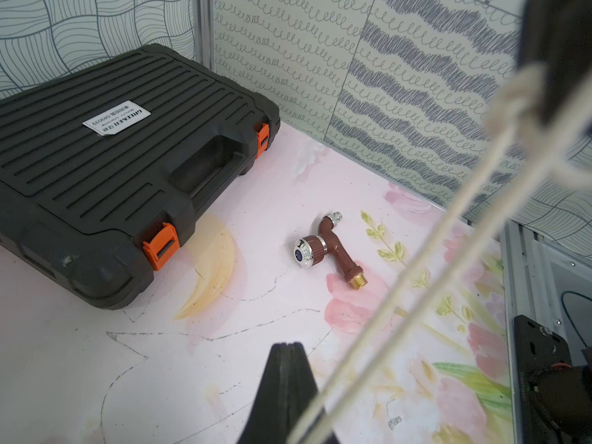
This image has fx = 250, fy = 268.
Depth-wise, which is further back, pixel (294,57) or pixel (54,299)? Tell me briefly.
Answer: Pixel (294,57) is deeper.
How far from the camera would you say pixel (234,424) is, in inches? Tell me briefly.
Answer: About 9.5 inches from the camera.
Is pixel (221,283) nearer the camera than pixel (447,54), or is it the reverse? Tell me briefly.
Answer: Pixel (221,283) sits closer.
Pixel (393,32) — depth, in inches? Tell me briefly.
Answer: 16.3 inches, roughly.
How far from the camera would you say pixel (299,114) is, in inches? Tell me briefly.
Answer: Approximately 23.3 inches.
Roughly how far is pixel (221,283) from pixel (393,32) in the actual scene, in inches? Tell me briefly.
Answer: Somewhere around 18.1 inches.
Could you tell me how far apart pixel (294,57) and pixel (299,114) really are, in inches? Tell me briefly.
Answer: approx 4.4 inches
